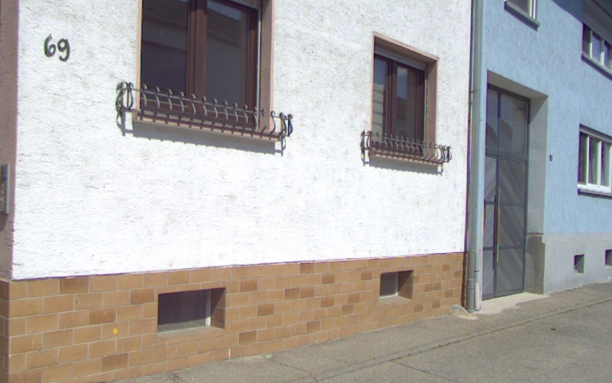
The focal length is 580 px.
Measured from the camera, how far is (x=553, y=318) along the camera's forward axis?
8835 millimetres

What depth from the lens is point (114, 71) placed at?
4.38m

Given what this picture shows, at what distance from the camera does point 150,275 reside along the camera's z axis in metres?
4.61

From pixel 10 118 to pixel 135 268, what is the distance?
1.46 m

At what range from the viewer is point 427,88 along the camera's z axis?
27.4 feet

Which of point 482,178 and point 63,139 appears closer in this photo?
point 63,139

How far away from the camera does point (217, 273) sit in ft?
16.9

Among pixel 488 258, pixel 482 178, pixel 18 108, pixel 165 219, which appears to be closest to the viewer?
pixel 18 108

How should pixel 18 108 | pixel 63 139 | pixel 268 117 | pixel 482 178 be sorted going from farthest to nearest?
pixel 482 178 → pixel 268 117 → pixel 63 139 → pixel 18 108

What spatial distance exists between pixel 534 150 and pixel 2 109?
1015 cm

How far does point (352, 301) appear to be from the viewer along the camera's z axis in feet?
22.2

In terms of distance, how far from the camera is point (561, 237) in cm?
1212

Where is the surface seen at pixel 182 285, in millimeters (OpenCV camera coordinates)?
(-1064, 777, 4878)

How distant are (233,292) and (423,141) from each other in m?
3.58

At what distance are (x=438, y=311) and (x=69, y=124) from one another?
19.3ft

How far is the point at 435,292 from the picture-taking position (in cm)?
826

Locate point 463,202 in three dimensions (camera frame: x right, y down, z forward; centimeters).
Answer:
(224, 16, 889)

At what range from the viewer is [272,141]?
18.9ft

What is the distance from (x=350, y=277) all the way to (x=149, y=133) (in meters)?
3.08

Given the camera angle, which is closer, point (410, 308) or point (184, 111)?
point (184, 111)

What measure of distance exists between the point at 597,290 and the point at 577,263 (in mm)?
659

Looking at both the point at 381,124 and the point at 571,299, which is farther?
the point at 571,299

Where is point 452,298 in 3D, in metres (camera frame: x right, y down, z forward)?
(2.03, 1.47, 8.64)
